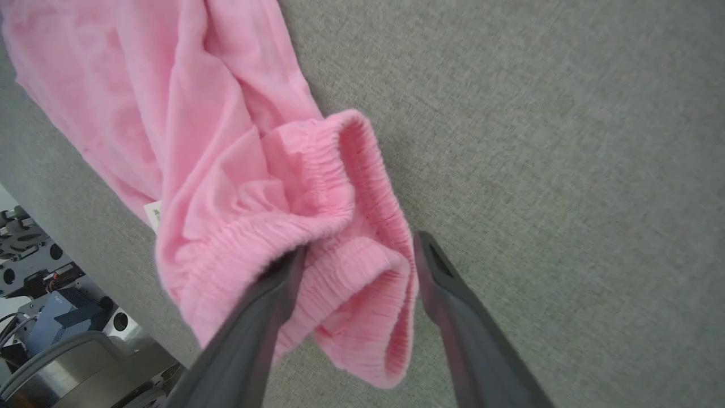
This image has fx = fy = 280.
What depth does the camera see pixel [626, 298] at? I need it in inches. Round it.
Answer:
5
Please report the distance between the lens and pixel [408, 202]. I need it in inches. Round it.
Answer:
5
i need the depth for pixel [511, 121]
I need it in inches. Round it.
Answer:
5
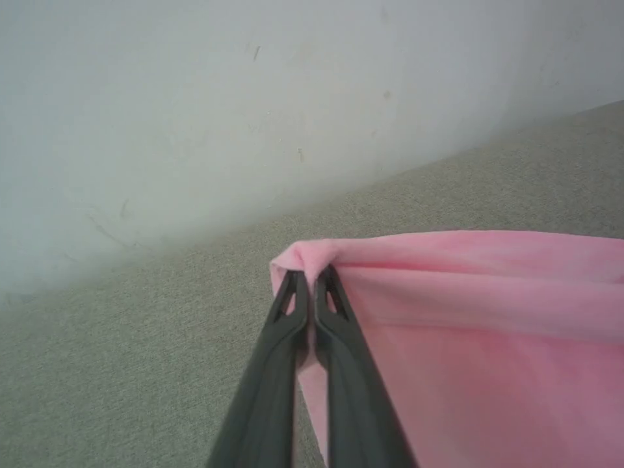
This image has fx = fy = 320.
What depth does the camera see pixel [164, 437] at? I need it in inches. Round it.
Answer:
8
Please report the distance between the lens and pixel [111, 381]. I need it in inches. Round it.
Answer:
9
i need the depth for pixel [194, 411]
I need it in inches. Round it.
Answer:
8
